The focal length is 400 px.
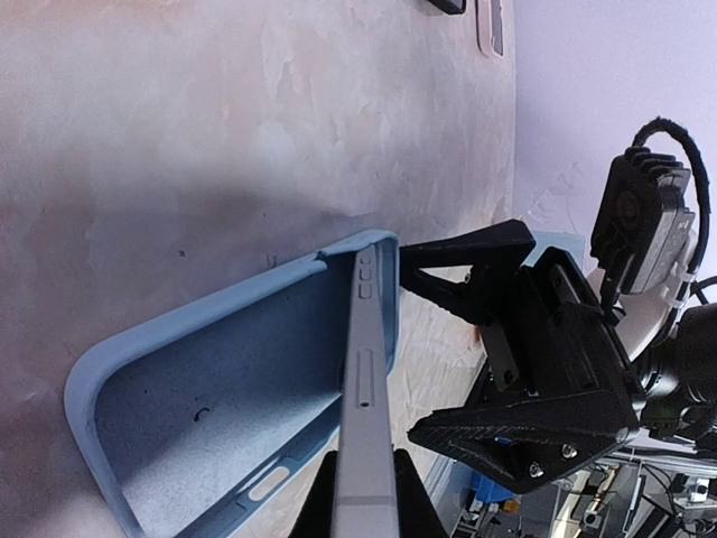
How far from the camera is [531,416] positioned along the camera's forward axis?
0.418 ft

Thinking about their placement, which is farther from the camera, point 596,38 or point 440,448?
point 596,38

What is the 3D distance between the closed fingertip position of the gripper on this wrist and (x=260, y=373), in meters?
0.05

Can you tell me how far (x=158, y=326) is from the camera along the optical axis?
0.09 meters

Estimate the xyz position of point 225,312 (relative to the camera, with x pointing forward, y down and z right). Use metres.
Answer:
(0.099, 0.011, -0.035)

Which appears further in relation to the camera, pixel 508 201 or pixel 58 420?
pixel 508 201

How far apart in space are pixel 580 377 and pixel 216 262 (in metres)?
0.15

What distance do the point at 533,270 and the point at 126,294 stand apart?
0.19m

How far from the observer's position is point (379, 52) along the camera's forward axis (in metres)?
0.16

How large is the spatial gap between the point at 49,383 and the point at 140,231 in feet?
0.13

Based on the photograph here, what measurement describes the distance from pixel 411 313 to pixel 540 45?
0.57 metres

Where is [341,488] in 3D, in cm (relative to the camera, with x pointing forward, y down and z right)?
(6.5, 4.0, -0.3)

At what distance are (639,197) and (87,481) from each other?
18.8cm

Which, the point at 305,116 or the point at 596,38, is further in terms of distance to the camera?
the point at 596,38

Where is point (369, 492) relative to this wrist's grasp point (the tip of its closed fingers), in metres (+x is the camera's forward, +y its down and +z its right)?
(-0.029, -0.010, 0.000)

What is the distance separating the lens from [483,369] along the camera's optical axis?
0.57 meters

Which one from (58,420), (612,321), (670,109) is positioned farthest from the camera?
(670,109)

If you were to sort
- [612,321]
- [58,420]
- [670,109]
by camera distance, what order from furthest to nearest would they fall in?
[670,109] → [612,321] → [58,420]

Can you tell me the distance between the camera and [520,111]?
0.60 metres

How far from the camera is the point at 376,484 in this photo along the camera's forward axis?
0.219ft

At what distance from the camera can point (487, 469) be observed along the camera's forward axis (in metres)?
0.14

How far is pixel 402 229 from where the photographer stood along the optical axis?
0.21m

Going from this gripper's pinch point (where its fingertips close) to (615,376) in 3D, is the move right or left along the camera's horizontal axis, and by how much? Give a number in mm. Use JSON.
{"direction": "right", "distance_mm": 103}

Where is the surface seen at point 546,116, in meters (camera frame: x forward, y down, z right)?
(0.585, -0.260, 0.315)

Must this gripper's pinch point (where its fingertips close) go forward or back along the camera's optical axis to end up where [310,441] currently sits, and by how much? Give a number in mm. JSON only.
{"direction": "forward", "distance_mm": 49}

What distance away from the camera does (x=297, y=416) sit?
0.464 feet

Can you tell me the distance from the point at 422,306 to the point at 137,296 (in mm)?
205
